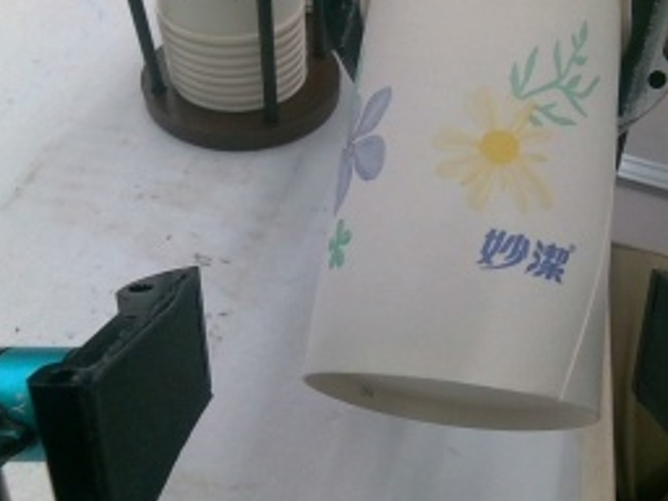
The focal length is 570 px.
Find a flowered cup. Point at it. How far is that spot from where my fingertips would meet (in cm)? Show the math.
Where the fingertips would meet: pixel (418, 332), depth ≈ 11.4 cm
Flowered cup: pixel (457, 332), depth ≈ 8.7 cm
Forward = object depth − fingertip depth = 8.7 − 11.4 = -2.7 cm
Right of the fingertips ≈ 0.4 cm
Down from the fingertips ≈ -0.2 cm
Total distance = √(forward² + right² + down²) = √((-2.7)² + 0.4² + (-0.2)²) = 2.7 cm
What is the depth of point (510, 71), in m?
0.09
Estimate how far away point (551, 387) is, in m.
0.09
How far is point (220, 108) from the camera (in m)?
0.28
